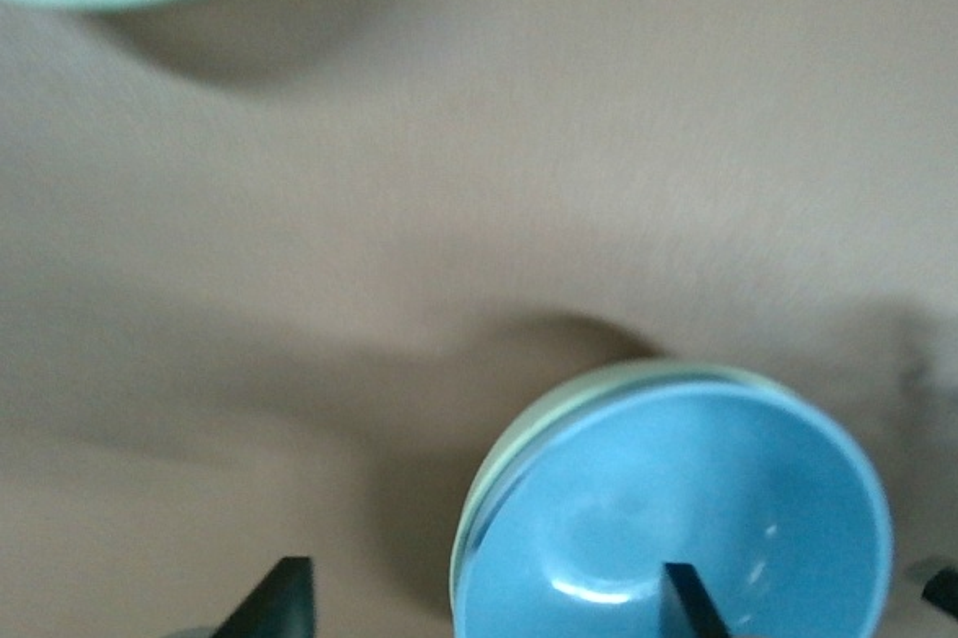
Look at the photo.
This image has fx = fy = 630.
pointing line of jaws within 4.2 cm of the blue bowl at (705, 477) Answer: no
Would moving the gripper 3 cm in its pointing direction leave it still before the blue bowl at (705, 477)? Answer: yes
